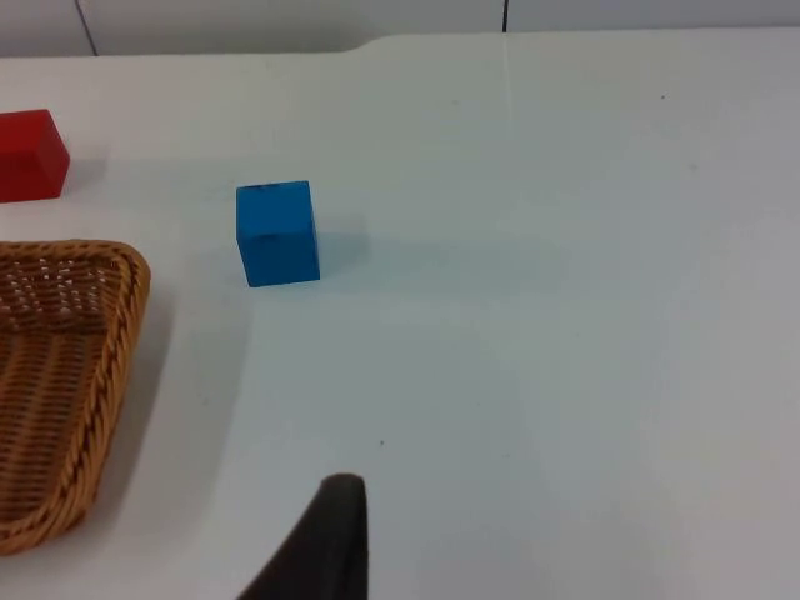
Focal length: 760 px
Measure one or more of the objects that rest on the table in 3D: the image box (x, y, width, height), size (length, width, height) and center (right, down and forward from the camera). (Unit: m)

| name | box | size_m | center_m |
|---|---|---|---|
| blue cube | [236, 181, 84, 107] | [0.050, 0.048, 0.050] | [-0.082, -0.042, 0.522] |

